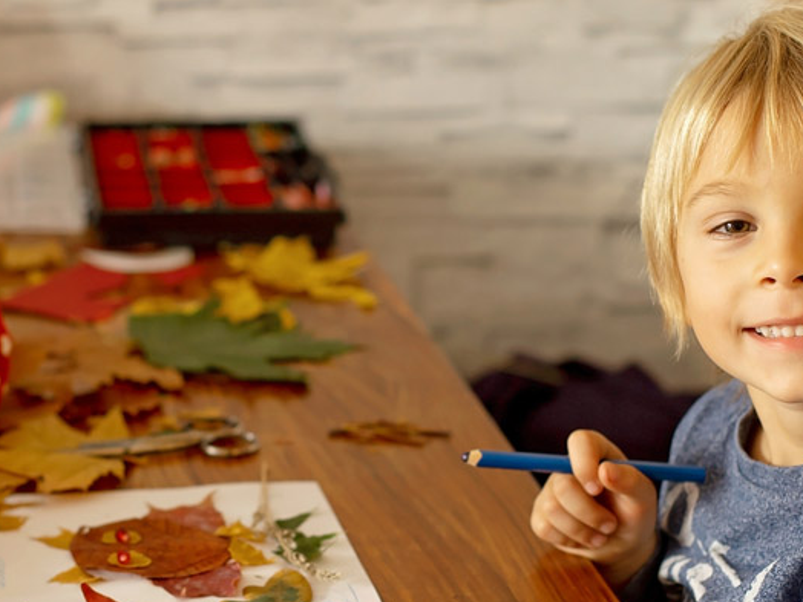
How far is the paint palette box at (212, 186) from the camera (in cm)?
170.9
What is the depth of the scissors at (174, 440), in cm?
116.8
